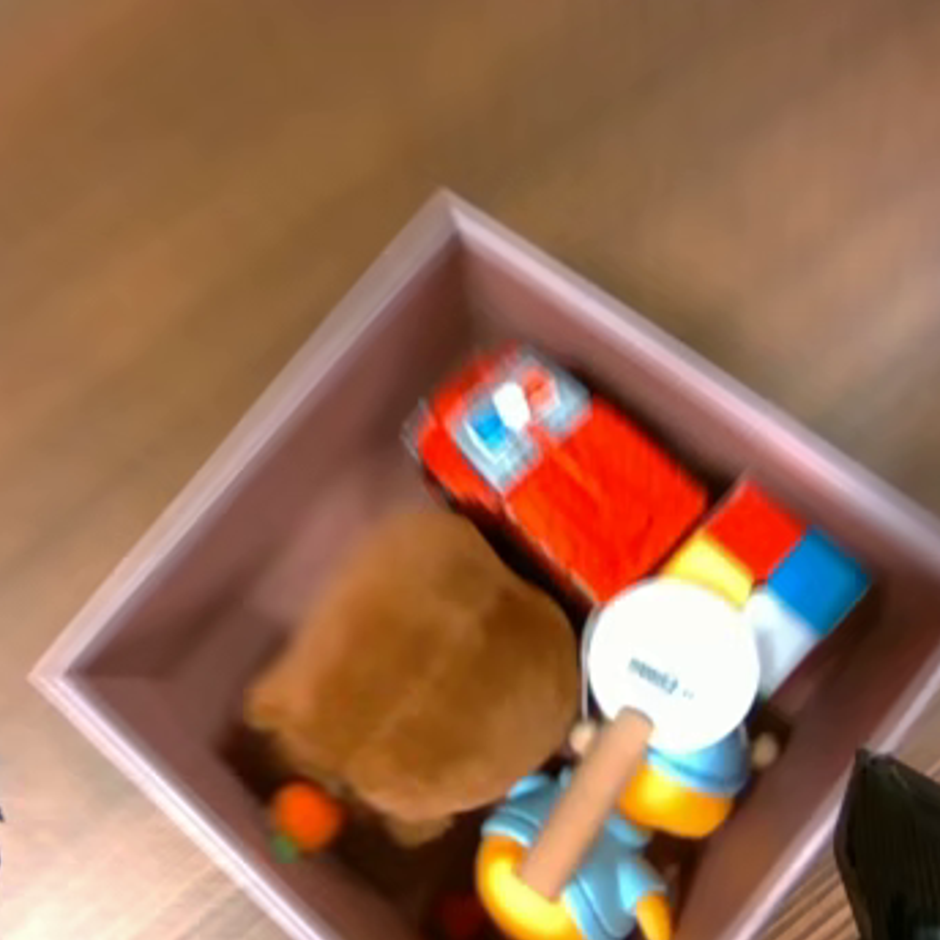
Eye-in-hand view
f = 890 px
> How wide do my fingers need to spread to hold the brown plush (centimeters)?
8.1 cm
> Say the depth of the multicoloured cube at (761, 558). (in centimeters)
27.9 cm
> depth from camera for the brown plush
(in centimeters)
26.5 cm
